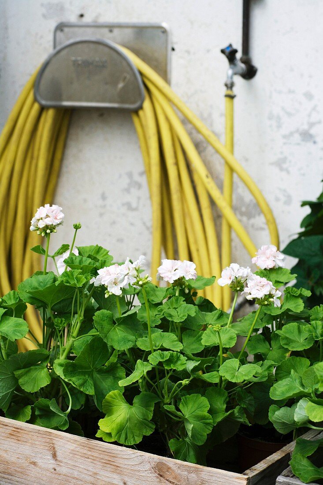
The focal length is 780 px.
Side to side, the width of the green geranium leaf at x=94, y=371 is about 10 cm.
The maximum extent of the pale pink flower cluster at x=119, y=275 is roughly 8 cm.
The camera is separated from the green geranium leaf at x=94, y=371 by 123 cm.
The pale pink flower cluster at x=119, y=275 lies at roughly 121 cm from the camera.
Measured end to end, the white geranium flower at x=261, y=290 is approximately 6 cm.
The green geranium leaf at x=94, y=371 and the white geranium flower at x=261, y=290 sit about 29 cm from each other.
